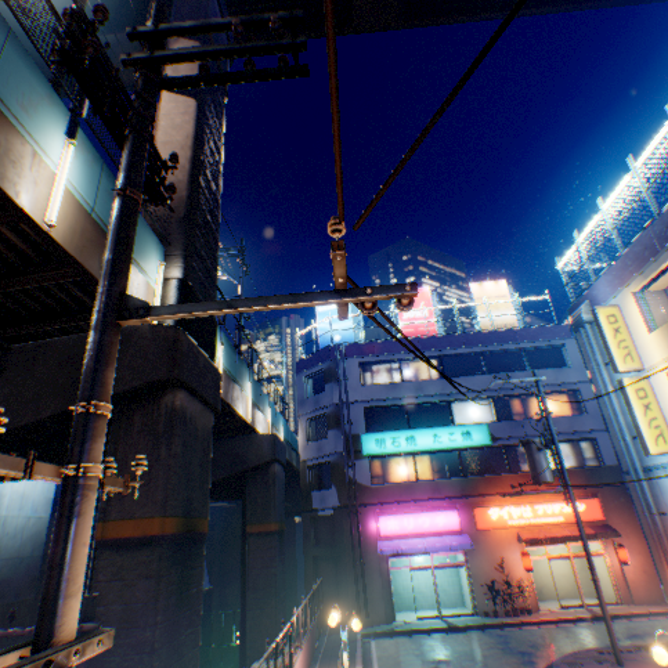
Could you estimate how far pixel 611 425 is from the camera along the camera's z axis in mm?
17449

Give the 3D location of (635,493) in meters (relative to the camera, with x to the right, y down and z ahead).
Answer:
(10.87, 5.68, 16.54)

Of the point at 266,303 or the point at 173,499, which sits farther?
the point at 173,499

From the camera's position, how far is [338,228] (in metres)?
2.90

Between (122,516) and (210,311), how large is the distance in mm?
8083

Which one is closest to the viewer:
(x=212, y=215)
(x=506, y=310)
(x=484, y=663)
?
(x=212, y=215)

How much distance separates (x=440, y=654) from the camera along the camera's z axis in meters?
18.7

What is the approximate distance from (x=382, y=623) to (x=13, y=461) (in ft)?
86.5

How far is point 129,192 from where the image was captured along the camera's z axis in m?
3.59

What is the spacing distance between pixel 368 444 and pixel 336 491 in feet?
10.8

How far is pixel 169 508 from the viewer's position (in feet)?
31.5

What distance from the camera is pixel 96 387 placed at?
298 centimetres

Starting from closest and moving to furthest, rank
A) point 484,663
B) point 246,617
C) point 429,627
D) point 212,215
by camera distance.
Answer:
1. point 212,215
2. point 484,663
3. point 246,617
4. point 429,627

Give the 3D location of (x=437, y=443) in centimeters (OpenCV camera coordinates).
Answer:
(625, 652, 2739)

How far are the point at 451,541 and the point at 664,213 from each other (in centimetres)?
1931

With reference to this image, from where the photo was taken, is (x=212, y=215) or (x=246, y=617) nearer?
(x=212, y=215)

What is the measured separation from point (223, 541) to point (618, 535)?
132 ft

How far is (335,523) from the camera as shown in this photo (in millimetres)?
26512

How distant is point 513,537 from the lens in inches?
1009

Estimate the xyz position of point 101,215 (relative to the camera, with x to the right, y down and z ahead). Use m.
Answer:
(-4.74, -2.44, 8.81)

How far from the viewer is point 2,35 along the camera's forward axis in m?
6.26

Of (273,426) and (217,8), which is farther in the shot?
(273,426)

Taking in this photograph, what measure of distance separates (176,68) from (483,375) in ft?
78.3
